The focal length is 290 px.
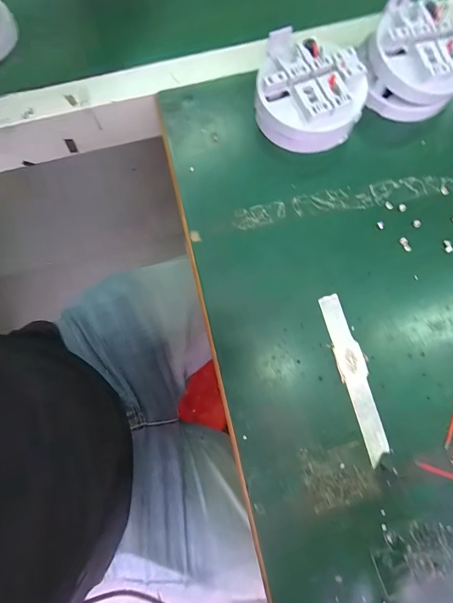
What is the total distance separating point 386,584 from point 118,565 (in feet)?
0.960

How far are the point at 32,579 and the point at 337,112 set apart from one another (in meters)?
0.478

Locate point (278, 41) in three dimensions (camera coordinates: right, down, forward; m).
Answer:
(0.050, -0.249, 0.279)

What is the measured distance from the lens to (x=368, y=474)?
23.8 centimetres

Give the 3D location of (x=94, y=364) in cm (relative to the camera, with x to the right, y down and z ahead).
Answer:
(-17.0, 8.1, 37.6)

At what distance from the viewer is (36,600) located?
0.749 ft

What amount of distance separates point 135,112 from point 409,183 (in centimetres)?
30.6

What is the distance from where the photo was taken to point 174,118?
1.172 ft

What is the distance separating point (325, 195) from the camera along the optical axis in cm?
29.0

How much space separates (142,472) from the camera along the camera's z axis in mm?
365

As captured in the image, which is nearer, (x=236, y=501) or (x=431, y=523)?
(x=431, y=523)

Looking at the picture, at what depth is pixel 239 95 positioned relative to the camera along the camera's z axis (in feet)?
1.142

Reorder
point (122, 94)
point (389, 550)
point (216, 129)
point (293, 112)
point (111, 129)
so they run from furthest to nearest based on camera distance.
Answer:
point (216, 129) → point (111, 129) → point (122, 94) → point (293, 112) → point (389, 550)

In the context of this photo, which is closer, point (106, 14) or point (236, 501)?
point (236, 501)

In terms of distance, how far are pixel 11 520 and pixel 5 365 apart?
0.135m

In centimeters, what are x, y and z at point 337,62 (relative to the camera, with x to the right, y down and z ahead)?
(10.5, -22.6, 27.6)

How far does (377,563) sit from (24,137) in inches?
20.58

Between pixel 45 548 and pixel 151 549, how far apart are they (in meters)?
0.144

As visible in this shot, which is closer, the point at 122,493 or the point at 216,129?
the point at 122,493

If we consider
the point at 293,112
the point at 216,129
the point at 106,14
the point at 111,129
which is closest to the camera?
the point at 293,112

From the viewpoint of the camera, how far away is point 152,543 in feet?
1.147

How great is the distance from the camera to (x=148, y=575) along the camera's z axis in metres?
0.356

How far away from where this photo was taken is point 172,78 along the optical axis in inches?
13.16
